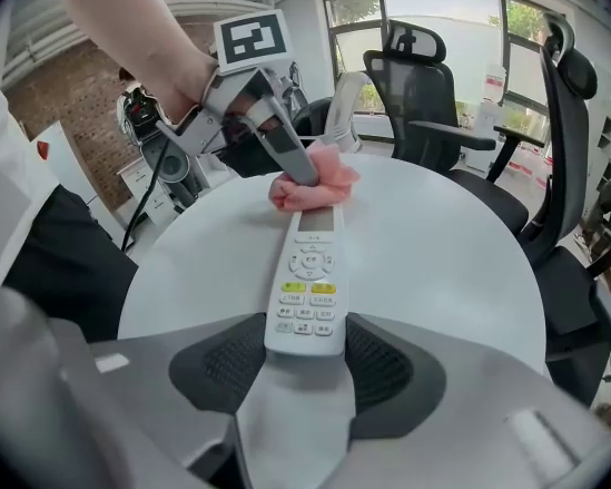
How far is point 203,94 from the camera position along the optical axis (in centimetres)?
9.9

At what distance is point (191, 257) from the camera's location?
18.6cm

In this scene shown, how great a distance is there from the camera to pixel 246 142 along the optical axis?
0.517 ft

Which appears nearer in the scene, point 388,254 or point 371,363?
point 371,363

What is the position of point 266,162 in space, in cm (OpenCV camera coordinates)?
(-4.4, -9.2, 17.3)

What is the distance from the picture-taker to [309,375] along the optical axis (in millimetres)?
95

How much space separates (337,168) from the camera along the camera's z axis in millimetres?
171

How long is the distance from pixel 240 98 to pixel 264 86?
0.076 feet

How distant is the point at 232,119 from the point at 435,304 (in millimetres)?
240

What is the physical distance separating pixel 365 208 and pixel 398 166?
0.461 feet

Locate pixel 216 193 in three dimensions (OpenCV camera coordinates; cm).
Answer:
(-17.1, -9.6, 29.2)

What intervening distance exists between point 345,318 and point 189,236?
231mm

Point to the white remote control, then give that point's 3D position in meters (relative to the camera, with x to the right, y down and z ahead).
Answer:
(309, 275), at (0.003, 0.022, 0.120)

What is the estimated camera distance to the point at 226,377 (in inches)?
2.69

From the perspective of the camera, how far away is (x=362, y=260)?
147mm

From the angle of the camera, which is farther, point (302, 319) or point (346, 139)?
point (346, 139)

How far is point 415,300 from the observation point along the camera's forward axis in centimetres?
11.4

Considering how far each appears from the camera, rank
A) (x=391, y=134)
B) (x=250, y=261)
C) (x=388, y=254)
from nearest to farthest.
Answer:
(x=388, y=254) < (x=250, y=261) < (x=391, y=134)
